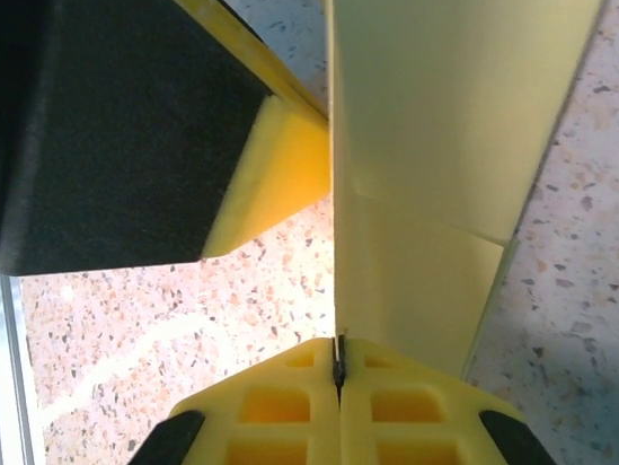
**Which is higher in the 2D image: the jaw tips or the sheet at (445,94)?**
the sheet at (445,94)

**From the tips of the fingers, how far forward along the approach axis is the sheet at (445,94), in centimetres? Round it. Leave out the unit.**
4

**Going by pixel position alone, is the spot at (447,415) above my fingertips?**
no

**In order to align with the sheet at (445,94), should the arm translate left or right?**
right

